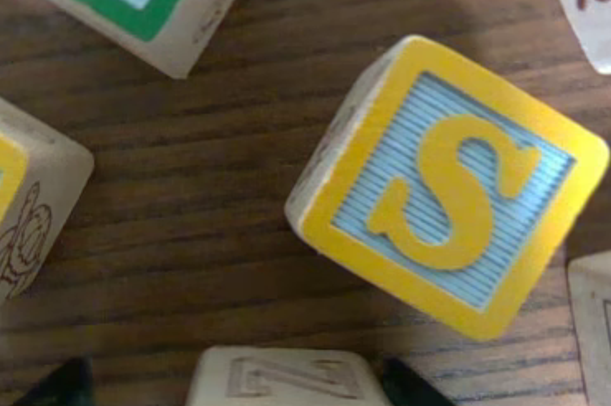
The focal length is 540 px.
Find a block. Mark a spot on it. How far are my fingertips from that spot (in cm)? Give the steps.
Where the fingertips would meet: at (223, 390), depth ≈ 9.5 cm
Block: at (449, 177), depth ≈ 6.7 cm
Forward = object depth − fingertip depth = 6.7 − 9.5 = -2.8 cm
Right of the fingertips ≈ 2.9 cm
Down from the fingertips ≈ -3.7 cm
Straight-line distance = √(forward² + right² + down²) = √((-2.8)² + 2.9² + (-3.7)²) = 5.5 cm
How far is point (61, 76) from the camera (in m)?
0.098
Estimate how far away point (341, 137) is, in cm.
7.3
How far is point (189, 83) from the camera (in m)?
0.098
